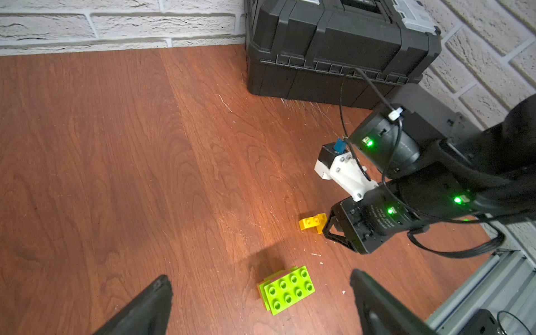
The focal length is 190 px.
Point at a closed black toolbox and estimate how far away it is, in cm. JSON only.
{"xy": [334, 43], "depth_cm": 36.3}
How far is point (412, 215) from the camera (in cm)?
20.8
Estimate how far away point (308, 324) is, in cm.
29.5
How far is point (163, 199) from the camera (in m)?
0.32
